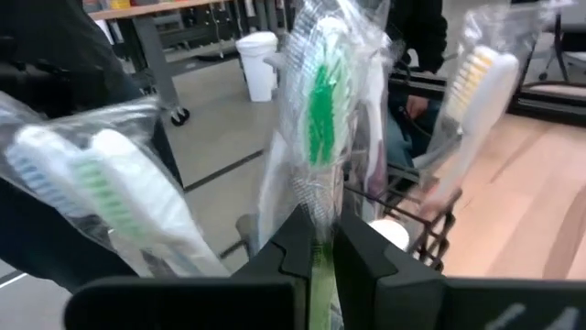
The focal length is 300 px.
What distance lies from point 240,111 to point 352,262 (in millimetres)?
2914

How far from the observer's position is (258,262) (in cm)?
6.5

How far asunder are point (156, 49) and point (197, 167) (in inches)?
47.76

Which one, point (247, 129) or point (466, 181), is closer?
point (466, 181)

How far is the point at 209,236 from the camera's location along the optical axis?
4.867ft

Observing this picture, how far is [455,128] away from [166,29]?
3360 millimetres

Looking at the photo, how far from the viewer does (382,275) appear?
0.060 metres

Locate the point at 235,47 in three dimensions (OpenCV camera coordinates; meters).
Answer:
(-0.576, -1.188, 2.965)

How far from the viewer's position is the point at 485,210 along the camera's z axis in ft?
0.982

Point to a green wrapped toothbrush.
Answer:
(319, 119)

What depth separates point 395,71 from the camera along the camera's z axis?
2.060ft

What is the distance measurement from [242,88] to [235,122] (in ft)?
3.088

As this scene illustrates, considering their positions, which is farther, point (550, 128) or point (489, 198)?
point (550, 128)

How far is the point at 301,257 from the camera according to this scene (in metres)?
0.067

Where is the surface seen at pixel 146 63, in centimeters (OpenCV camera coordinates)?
(-133.3, -93.1, 268.8)

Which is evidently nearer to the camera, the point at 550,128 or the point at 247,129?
the point at 550,128

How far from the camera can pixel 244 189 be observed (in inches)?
71.08

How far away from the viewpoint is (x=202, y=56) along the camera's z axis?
302.7cm
